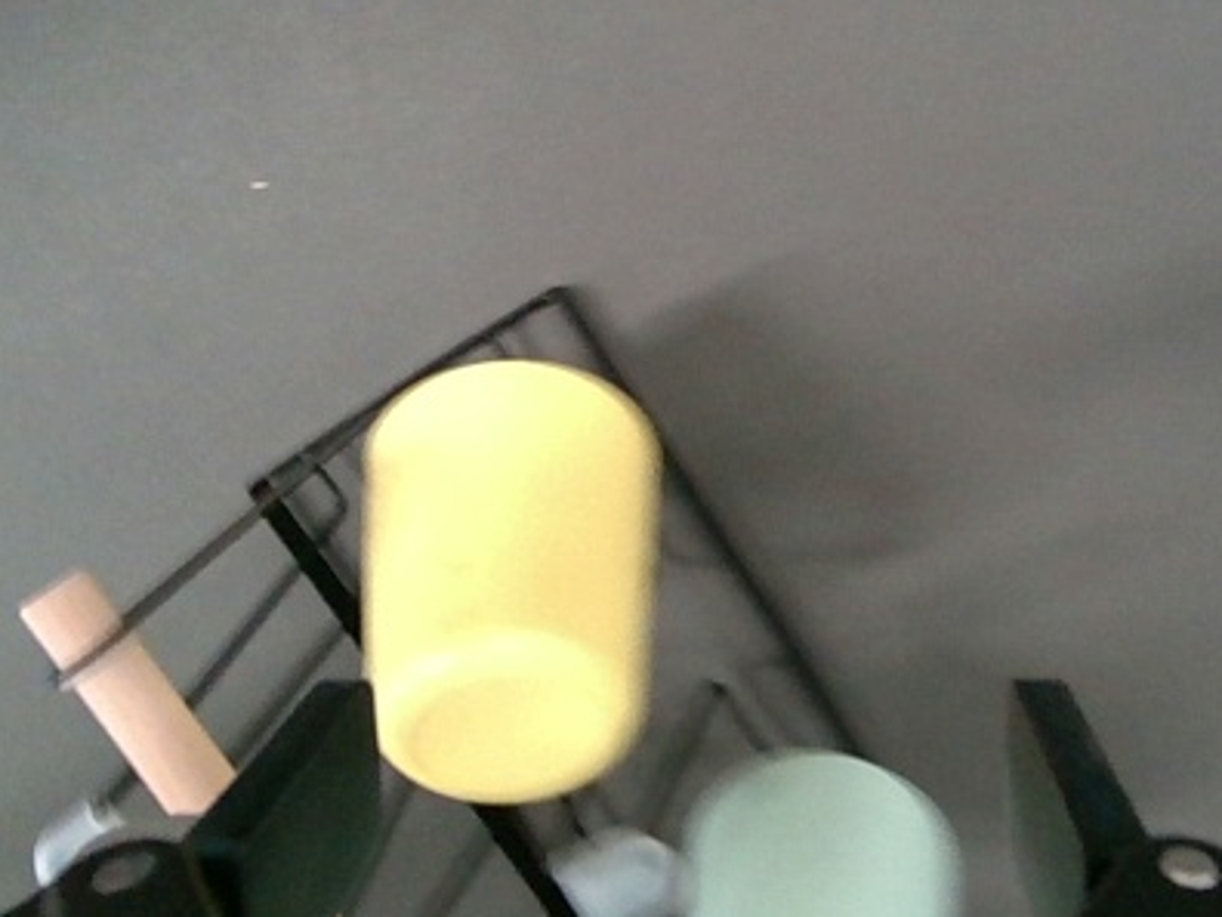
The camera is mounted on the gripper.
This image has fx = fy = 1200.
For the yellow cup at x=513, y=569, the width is 6.6 cm.
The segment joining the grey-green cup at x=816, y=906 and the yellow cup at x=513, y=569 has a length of 12.0 cm.
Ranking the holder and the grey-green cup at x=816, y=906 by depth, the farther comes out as the holder.
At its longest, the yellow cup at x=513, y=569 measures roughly 10.1 cm.
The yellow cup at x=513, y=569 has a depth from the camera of 25.0 cm.
